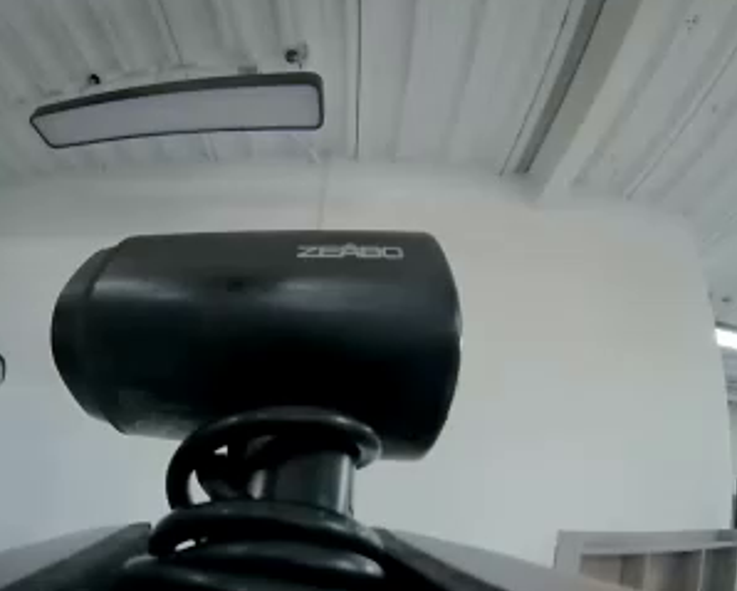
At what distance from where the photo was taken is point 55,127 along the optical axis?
1113 millimetres

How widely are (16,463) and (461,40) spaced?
8.089 feet

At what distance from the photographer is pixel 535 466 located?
50.52 inches

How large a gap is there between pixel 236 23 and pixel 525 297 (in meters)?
1.542

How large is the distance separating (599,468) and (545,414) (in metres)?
0.309

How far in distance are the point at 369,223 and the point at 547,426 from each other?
1.083 metres

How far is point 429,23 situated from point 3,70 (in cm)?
185.3

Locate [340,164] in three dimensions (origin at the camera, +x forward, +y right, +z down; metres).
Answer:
(1.820, -0.121, -0.639)

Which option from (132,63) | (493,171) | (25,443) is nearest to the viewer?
(25,443)

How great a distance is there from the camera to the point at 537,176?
176.9 cm

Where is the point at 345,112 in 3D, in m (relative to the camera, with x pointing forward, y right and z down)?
(1.612, -0.076, -0.804)

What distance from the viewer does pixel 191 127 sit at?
1.219 metres

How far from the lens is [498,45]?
52.11 inches

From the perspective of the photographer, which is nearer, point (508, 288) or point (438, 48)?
point (438, 48)

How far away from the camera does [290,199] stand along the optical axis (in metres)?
1.707

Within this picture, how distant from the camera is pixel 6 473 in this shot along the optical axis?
0.985 metres

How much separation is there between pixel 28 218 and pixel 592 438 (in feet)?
9.785

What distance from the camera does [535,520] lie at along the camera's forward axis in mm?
1198

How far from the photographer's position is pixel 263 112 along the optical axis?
1.188m

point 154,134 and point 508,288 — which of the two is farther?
point 508,288

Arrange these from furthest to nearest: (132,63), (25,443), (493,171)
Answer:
(493,171) → (132,63) → (25,443)

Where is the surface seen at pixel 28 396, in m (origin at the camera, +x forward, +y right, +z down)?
(1.150, -1.459, 0.408)

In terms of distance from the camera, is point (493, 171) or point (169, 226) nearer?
point (169, 226)
